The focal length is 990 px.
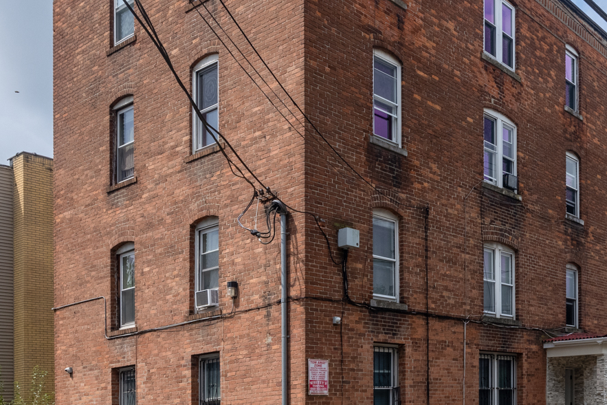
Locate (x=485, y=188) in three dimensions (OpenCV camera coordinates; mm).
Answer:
(3797, -287, 20410)

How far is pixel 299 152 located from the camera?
1599 cm

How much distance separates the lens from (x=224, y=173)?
17509 millimetres

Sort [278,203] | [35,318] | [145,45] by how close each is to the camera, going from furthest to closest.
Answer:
[35,318] > [145,45] > [278,203]

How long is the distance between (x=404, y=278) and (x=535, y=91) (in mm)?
7272

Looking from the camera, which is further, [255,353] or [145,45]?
[145,45]

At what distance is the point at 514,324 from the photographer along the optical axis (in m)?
20.9

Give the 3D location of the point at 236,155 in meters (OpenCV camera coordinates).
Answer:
(-1.15, -0.81, 17.24)

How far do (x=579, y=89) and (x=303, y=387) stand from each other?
13.3 meters

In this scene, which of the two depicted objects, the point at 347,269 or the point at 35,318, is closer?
the point at 347,269

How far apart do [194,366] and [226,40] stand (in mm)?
5804

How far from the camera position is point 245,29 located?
17350 mm

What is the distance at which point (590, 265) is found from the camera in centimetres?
2468

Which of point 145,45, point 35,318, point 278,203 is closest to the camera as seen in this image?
point 278,203

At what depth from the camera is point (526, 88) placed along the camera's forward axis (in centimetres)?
2239

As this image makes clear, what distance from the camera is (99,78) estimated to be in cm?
2127

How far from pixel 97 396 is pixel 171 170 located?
5.01 m

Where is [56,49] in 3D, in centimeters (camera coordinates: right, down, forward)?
(-553, -347, 2278)

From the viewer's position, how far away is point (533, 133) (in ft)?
74.1

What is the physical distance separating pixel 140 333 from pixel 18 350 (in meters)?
10.2

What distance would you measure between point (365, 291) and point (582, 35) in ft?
40.0

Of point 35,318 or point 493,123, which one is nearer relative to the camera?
point 493,123

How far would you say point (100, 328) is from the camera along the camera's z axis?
20.5 m
